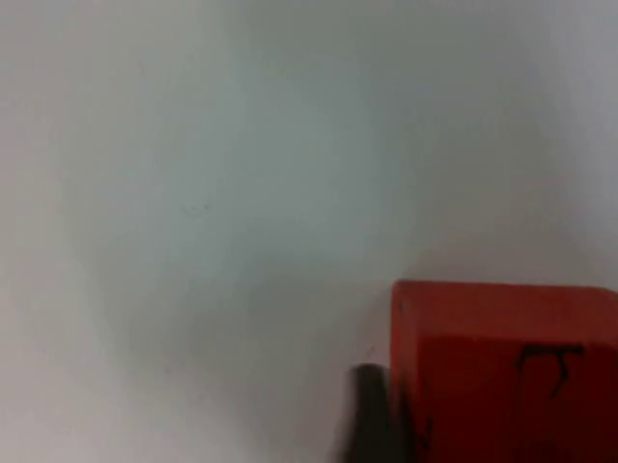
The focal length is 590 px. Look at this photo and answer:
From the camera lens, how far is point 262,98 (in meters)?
0.143

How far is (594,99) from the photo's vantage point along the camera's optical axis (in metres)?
0.137

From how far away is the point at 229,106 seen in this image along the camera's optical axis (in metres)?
0.145

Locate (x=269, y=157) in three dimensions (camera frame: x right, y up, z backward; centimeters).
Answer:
(-0.9, 2.2, -14.4)

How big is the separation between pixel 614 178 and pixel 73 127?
13.1cm

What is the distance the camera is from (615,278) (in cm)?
14.1

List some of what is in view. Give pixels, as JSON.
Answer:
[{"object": "red block", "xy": [502, 367]}]

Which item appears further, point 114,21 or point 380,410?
point 114,21

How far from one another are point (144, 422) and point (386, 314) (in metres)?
0.068

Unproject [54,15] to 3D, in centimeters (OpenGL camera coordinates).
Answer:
(-6.2, 5.7, -14.6)

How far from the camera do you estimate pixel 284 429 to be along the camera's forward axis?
151 millimetres

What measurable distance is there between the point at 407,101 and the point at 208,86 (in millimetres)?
49

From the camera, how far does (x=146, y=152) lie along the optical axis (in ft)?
0.485

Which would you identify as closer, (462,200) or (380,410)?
(380,410)

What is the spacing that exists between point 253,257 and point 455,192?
52 mm

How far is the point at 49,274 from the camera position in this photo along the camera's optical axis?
153 mm

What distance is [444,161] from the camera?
0.140 metres
